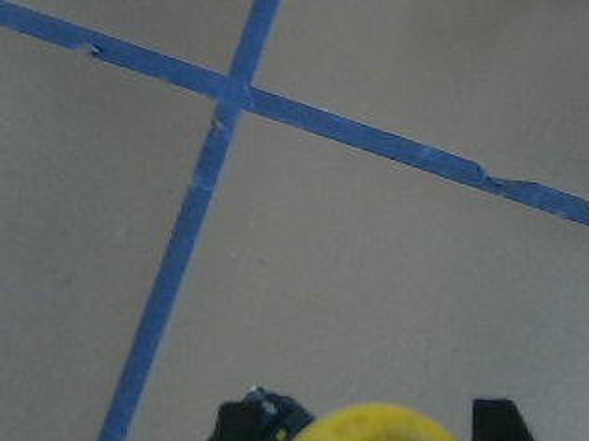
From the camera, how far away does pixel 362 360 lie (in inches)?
13.86

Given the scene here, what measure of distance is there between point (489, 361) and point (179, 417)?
12.5 cm

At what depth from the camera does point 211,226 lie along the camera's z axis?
34.5 cm

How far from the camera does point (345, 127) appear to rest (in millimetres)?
347

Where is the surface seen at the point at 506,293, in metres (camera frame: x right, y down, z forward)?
(0.086, 0.029, 0.355)

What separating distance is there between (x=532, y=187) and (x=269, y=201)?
0.108m

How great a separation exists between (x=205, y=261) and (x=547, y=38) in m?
0.166

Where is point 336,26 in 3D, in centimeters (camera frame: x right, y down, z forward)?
(1.7, -7.8, 34.5)

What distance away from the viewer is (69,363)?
1.126 feet

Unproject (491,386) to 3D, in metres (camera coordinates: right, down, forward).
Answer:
(0.079, 0.067, 0.356)

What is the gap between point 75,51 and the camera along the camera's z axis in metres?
0.338

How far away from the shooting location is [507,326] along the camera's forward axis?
0.356m

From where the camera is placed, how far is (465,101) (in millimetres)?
350

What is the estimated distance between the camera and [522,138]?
1.158 ft

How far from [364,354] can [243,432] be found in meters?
0.207

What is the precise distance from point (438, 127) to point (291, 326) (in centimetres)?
10.0

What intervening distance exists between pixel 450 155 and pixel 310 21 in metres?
0.079

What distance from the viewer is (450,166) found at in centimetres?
35.1
